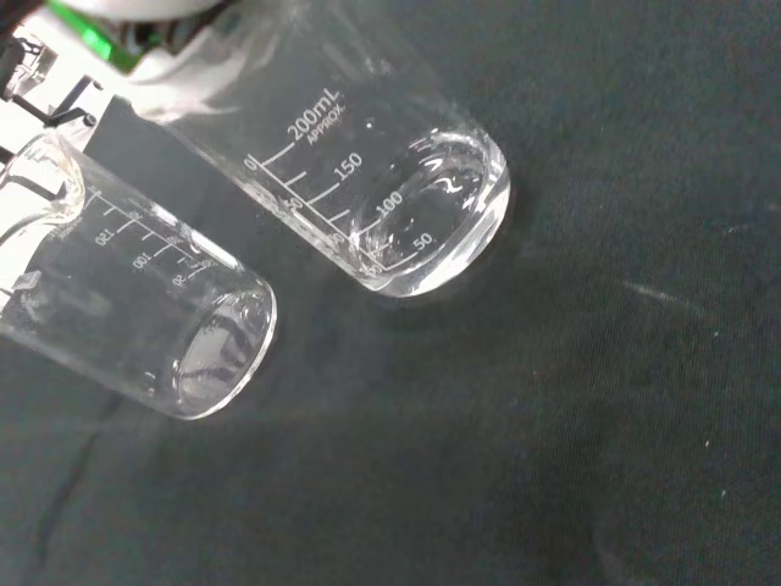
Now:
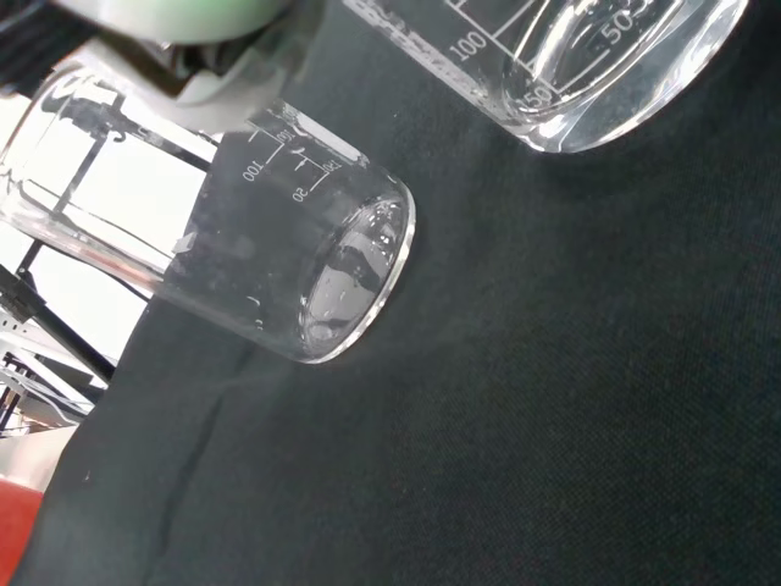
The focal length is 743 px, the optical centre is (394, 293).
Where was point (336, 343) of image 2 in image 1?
[209, 405]
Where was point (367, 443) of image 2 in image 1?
[238, 488]
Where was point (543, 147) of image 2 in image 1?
[373, 290]
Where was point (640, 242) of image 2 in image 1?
[429, 370]
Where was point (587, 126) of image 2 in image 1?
[401, 286]
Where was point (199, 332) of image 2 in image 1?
[60, 372]
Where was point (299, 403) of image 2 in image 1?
[175, 450]
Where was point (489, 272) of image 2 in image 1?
[334, 370]
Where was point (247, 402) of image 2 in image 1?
[121, 444]
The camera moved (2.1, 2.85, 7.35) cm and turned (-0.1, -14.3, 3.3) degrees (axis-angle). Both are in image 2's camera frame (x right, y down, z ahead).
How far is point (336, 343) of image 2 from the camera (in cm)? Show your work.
In image 1: (209, 405)
Lens distortion: small
Corrected for the turn = (209, 405) rotated by (0.1, 14.3, -3.3) degrees = (405, 405)
Shift in x = 405 − 336 = 69 px
Pixels from centre = 405 − 394 = 11 px
Depth = (focal length × move right − pixels from centre × move ahead) ÷ shift = (743 × 2.1 − 11 × 7.35) ÷ 69 = (1560.3 − 80.85) ÷ 69 = 1479.45 ÷ 69 = 21.4 cm
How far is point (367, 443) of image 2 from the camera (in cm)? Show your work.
In image 1: (238, 488)
Lens distortion: small
Corrected for the turn = (238, 488) rotated by (0.1, 14.3, -3.3) degrees = (437, 486)
Shift in x = 437 − 367 = 70 px
Pixels from centre = 437 − 394 = 43 px
Depth = (focal length × move right − pixels from centre × move ahead) ÷ shift = (743 × 2.1 − 43 × 7.35) ÷ 70 = (1560.3 − 316.05) ÷ 70 = 1244.25 ÷ 70 = 17.8 cm
